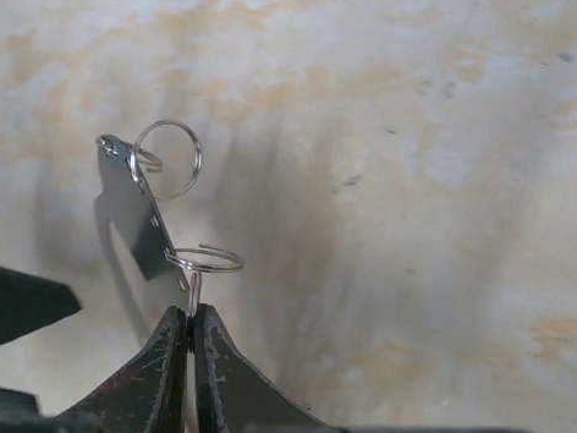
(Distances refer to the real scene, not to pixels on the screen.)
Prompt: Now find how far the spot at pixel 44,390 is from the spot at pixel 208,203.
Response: 6.1 in

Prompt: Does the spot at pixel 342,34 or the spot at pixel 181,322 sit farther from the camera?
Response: the spot at pixel 342,34

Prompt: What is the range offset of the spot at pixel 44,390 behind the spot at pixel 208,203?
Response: 2.4 in

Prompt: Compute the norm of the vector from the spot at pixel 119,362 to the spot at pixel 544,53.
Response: 7.9 in

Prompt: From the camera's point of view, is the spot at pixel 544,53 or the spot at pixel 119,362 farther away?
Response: the spot at pixel 119,362

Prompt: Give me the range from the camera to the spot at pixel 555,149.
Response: 5.9 in

